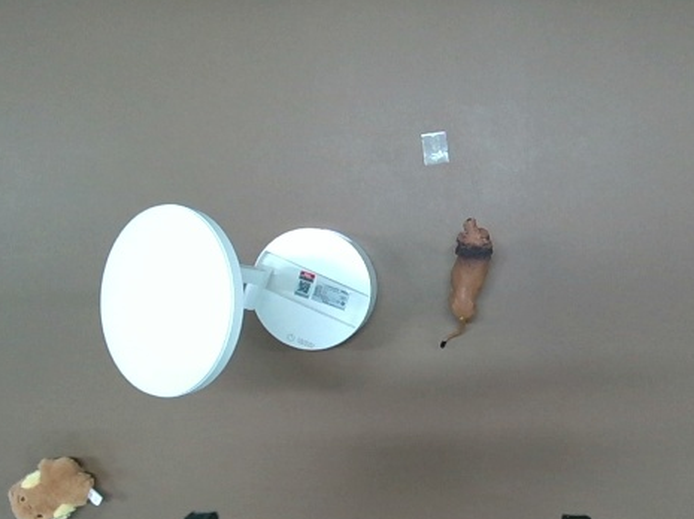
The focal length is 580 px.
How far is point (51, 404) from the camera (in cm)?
61.5
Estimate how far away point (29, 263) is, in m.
0.600
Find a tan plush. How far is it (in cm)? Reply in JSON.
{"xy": [47, 495], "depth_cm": 59.0}
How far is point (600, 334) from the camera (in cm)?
57.1
